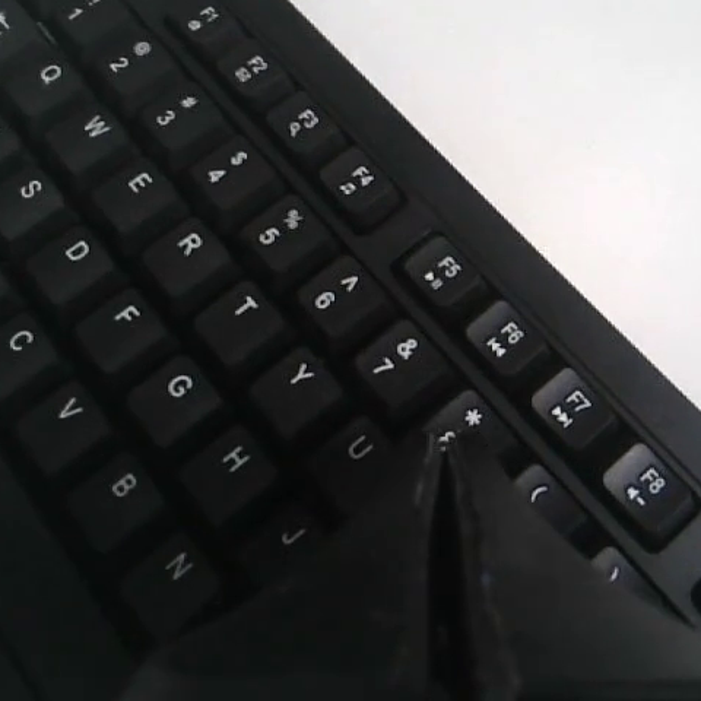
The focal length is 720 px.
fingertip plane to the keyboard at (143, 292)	4.3 cm
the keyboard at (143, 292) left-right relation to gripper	left
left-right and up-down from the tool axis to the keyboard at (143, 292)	6.1 cm left, then 2.6 cm up
